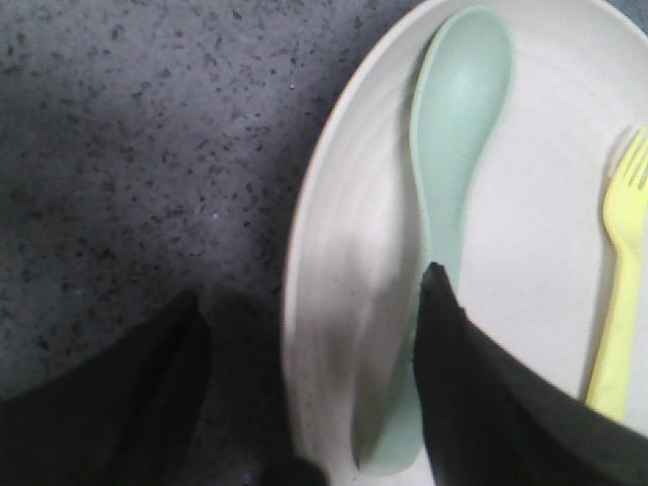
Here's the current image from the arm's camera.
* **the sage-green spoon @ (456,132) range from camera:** 0.162 m
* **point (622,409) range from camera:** 0.197 m
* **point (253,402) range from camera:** 0.139 m
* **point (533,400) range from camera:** 0.075 m
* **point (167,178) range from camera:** 0.134 m
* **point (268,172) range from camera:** 0.149 m
